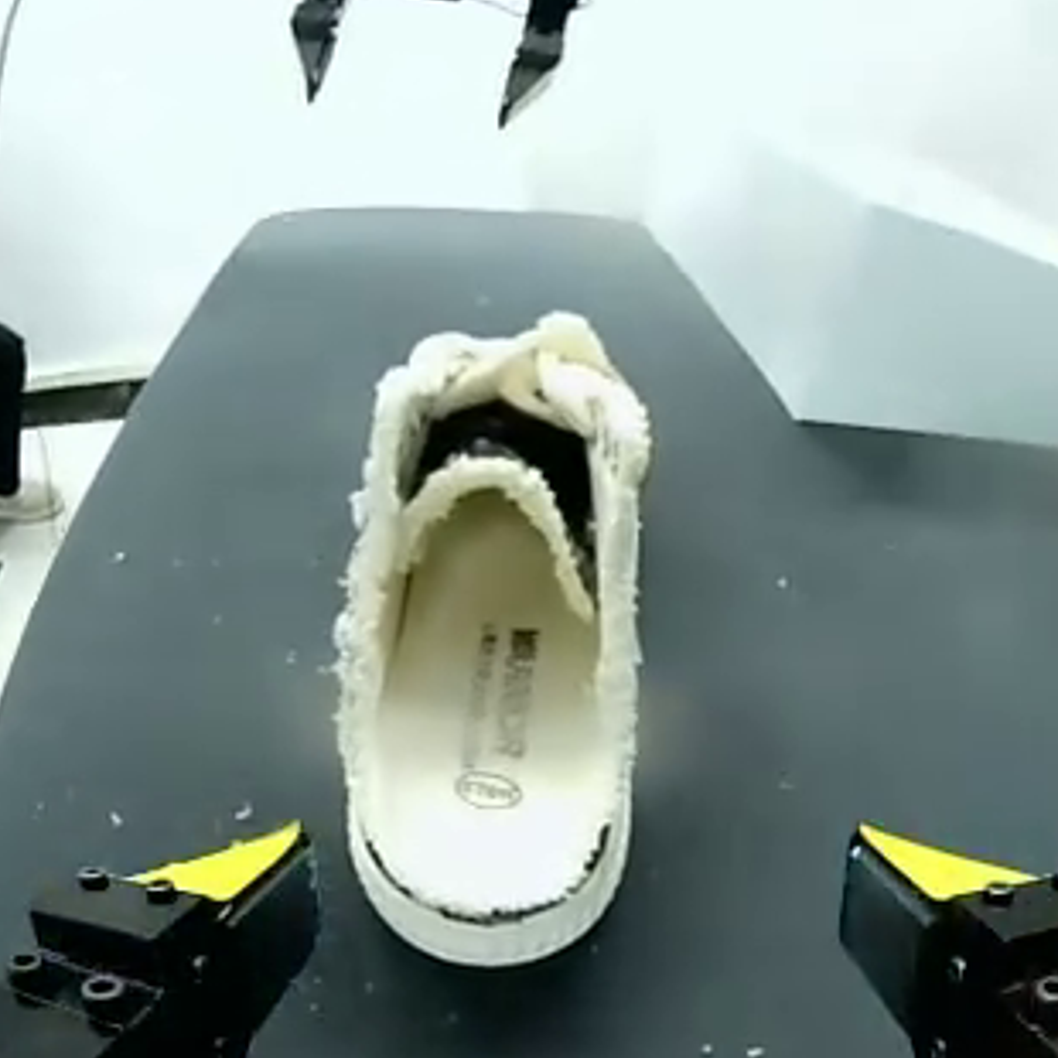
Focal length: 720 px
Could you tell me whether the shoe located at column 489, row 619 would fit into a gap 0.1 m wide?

Yep

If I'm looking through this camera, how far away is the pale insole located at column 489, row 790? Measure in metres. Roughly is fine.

0.18 m

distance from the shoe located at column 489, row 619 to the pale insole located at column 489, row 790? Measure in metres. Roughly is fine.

0.06 m

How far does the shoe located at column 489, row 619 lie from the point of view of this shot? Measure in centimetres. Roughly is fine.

23 cm

